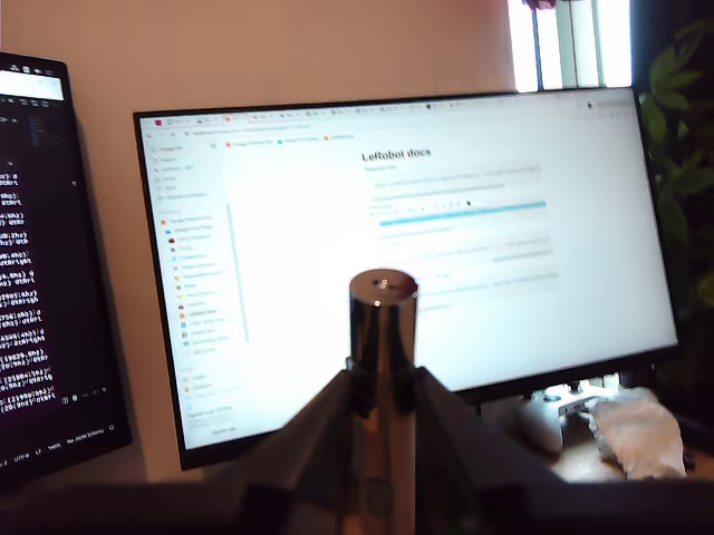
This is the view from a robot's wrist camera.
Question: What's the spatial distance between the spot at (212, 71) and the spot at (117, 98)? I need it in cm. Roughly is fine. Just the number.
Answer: 11

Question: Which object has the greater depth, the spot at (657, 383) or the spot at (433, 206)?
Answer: spot at (657, 383)

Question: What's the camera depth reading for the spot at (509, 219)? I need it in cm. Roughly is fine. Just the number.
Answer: 54

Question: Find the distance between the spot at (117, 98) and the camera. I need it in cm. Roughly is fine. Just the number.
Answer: 55

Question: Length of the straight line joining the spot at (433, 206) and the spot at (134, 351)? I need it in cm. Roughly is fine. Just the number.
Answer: 36

